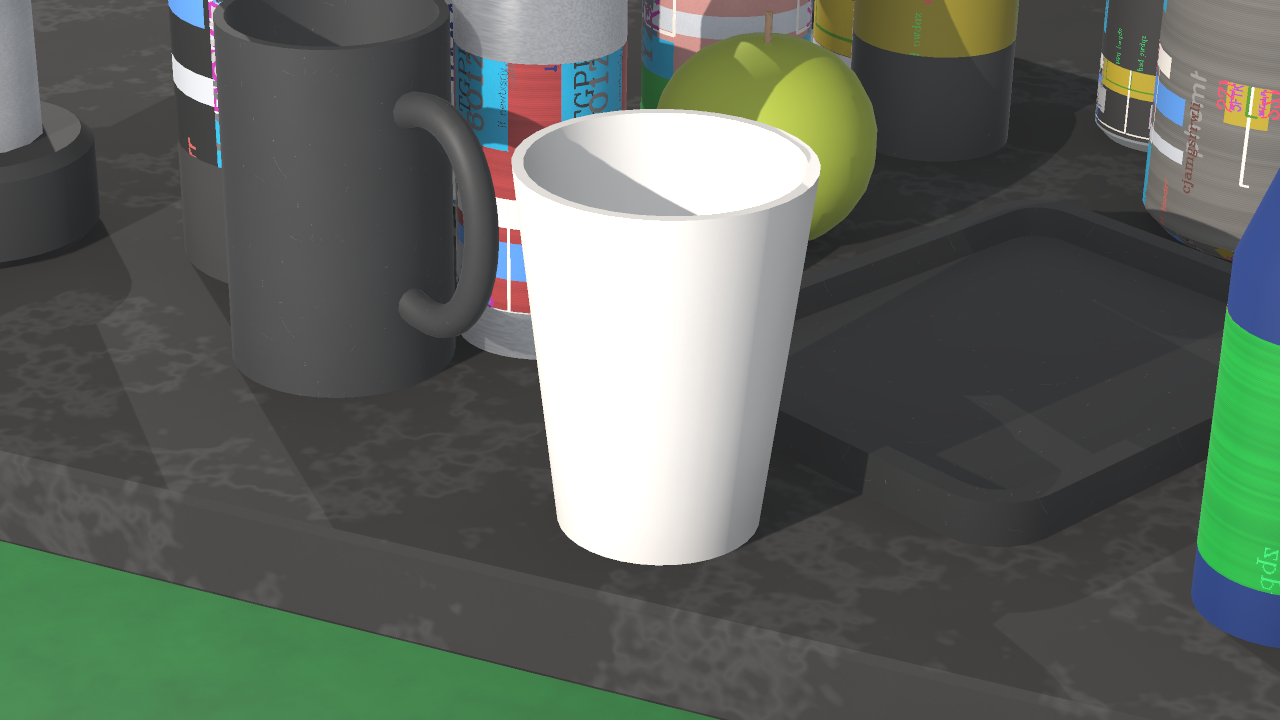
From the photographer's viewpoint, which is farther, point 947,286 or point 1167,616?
point 947,286

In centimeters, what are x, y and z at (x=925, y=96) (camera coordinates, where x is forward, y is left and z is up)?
(92.9, -10.3, 9.5)

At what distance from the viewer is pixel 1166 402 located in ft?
2.48

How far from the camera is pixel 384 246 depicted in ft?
2.43

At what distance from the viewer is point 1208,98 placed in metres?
0.84

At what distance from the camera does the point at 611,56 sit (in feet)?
2.47

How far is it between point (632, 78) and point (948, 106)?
14.5 centimetres

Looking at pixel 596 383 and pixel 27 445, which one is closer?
pixel 596 383

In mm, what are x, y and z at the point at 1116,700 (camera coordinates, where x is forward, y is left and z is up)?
(616, -114, -82)

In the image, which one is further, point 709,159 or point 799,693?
point 709,159

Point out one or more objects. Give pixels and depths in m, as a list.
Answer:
- mug [347,194]: 0.729 m

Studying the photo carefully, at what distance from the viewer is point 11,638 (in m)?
1.90

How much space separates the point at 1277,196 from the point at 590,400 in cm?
17.6

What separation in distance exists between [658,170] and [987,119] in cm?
28.1

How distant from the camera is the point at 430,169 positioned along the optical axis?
0.74 m

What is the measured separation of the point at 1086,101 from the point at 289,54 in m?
0.40

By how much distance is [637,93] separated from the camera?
3.282ft

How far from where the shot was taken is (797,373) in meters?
0.77
